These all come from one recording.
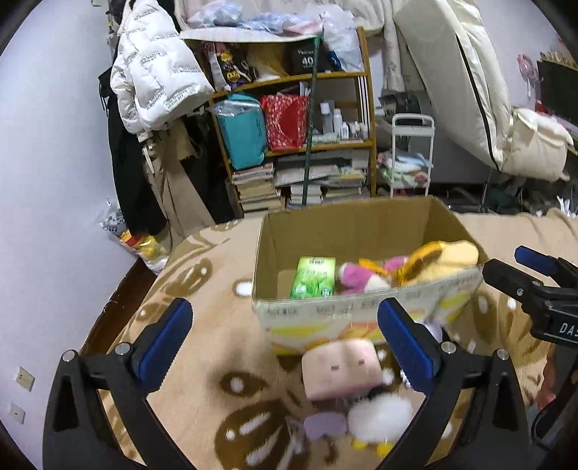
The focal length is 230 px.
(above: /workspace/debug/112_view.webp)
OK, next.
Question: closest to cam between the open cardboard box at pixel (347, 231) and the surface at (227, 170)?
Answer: the open cardboard box at pixel (347, 231)

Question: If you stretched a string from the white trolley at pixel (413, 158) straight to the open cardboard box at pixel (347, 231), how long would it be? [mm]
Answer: 814 mm

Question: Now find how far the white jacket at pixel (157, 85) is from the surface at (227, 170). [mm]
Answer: 529 mm

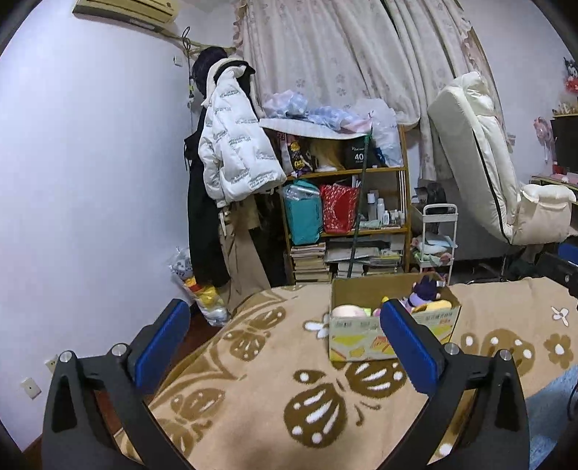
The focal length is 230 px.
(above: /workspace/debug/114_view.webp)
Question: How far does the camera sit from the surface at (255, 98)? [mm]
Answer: 1174 mm

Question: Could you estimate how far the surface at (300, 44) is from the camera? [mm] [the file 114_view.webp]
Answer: 1104 mm

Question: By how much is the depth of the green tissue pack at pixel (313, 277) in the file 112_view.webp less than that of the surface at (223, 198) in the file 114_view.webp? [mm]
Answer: 751 mm

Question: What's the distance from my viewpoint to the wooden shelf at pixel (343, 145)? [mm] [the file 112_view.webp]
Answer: 920 mm

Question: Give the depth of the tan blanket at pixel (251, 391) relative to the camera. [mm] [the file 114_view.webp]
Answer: 326 mm

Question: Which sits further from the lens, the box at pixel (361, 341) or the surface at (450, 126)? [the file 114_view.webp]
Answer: the surface at (450, 126)

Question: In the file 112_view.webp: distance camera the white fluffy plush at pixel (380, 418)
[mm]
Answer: 136 mm

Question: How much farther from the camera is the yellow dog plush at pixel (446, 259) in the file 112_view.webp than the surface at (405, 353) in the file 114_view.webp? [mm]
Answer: 109 mm

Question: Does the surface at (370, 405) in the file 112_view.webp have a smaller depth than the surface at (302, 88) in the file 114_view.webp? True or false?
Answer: true

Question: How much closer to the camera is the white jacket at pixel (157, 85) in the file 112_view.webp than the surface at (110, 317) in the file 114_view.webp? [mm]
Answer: 256 mm

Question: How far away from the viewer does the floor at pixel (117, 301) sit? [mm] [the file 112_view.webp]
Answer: 874 mm

